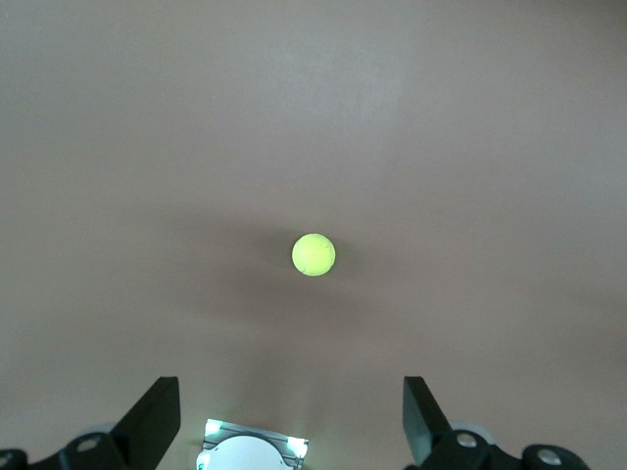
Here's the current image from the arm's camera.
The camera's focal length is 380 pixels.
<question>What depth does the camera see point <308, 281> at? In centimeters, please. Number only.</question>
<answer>62.9</answer>
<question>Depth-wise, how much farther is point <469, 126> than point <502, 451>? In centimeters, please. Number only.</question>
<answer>45.9</answer>
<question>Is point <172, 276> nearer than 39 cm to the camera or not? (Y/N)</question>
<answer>N</answer>
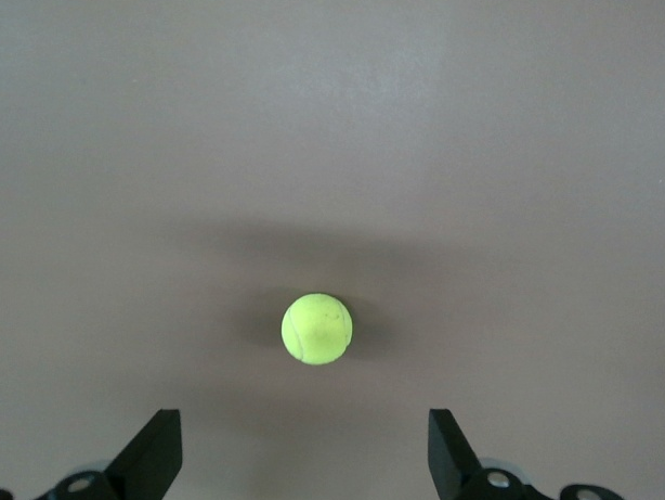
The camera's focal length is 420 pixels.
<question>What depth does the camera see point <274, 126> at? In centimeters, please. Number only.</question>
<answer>37.8</answer>
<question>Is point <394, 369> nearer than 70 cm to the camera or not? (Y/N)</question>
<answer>Y</answer>
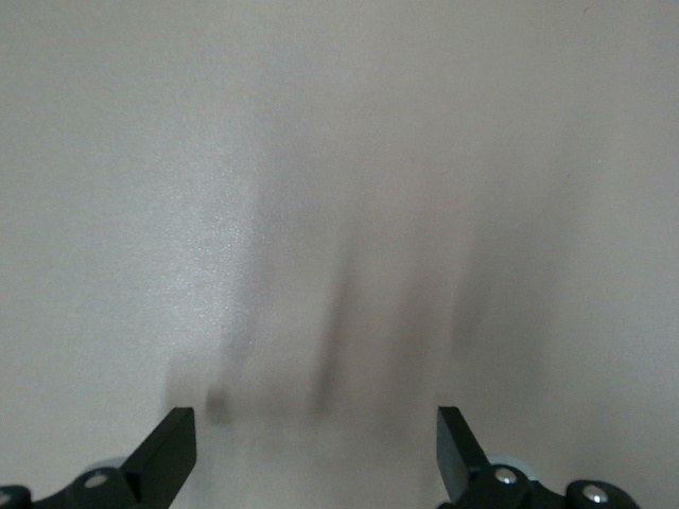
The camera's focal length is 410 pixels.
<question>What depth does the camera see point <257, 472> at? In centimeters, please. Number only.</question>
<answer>15.8</answer>
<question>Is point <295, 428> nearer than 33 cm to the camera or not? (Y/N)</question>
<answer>Y</answer>
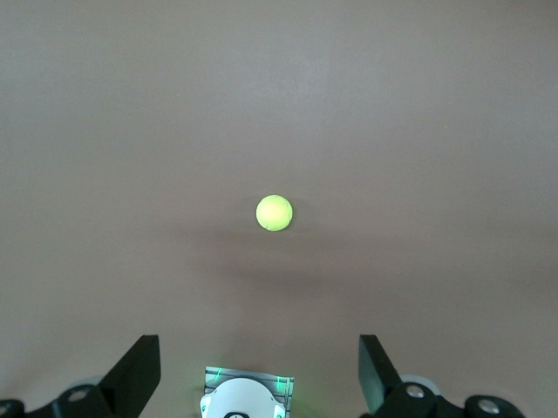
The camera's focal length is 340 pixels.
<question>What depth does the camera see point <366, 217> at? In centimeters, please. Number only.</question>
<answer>64.3</answer>
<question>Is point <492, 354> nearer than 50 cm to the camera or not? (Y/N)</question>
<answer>N</answer>
